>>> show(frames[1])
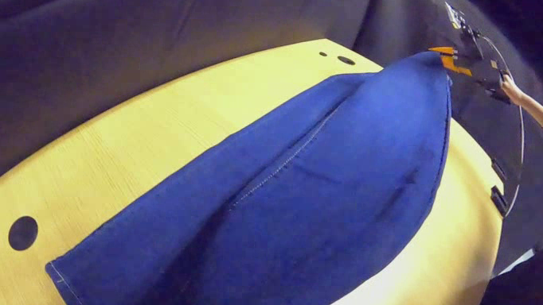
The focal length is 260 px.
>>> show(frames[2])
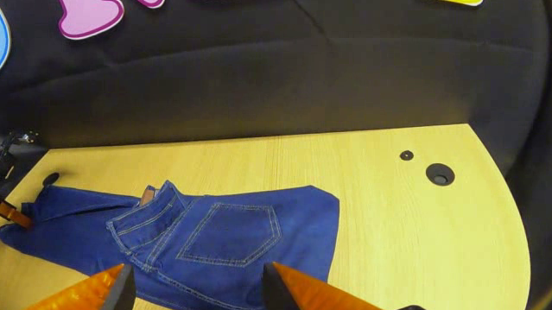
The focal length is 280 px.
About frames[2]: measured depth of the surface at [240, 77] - 45.6 centimeters.
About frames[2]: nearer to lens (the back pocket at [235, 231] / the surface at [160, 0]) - The surface at [160, 0].
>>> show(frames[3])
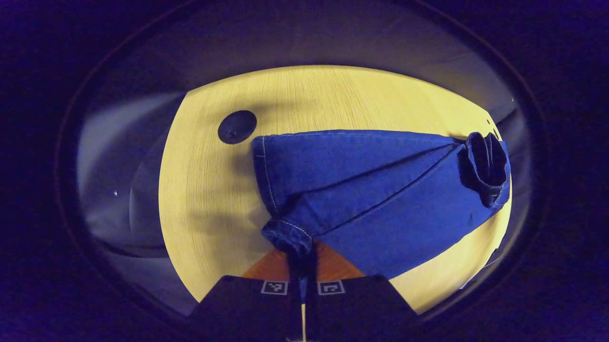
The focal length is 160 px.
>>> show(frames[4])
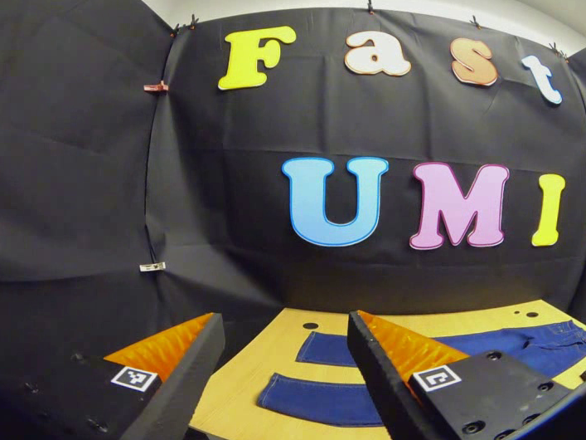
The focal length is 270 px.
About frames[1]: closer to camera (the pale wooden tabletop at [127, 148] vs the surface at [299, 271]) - The surface at [299, 271].
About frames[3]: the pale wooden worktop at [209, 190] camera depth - 14.3 centimeters.
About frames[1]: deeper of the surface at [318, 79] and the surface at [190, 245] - The surface at [318, 79].
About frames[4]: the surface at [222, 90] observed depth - 73.6 centimeters.
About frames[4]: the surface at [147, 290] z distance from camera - 70.9 centimeters.
